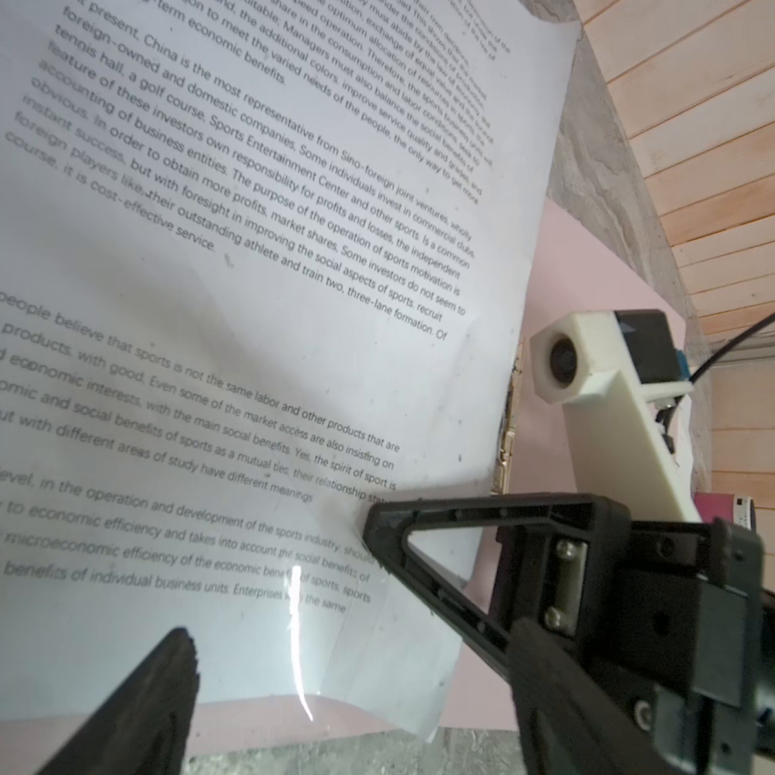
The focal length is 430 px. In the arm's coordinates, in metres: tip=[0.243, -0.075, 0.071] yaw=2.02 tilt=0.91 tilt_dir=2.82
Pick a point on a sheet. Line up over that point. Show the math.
Sheet: pixel (138, 248)
Spot straight below the gripper: (222, 593)
Offset right in the picture ≈ -0.032 m
Offset up in the picture ≈ 0.097 m
Picture right, in the arm's axes = (cos(yaw), sin(yaw)) = (cos(2.02), sin(2.02)) = (-0.434, 0.901)
Picture up, in the arm's axes = (-sin(yaw), cos(yaw)) = (-0.901, -0.434)
Move = offset right · picture right + offset up · picture up = -0.032 · (-0.434, 0.901) + 0.097 · (-0.901, -0.434) = (-0.074, -0.071) m
Target = tip + move = (0.243, -0.075) + (-0.074, -0.071) = (0.169, -0.146) m
Length of the move = √((-0.074)² + (-0.071)²) = 0.103 m
Lined up before moving (within 0.02 m)? 0.103 ≥ 0.02, so no
